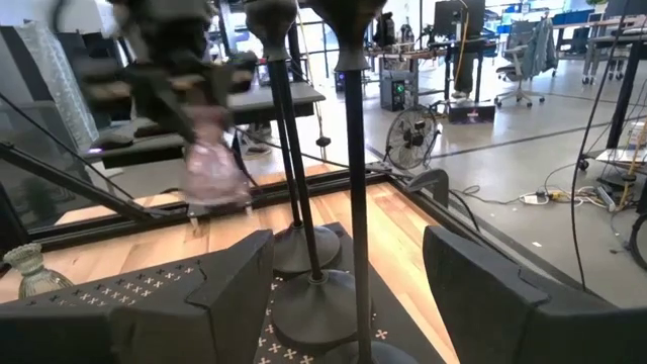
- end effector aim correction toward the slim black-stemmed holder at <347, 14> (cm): 0.3 to the left; 6.8 up
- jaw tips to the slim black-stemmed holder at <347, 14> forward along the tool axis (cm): 0.7
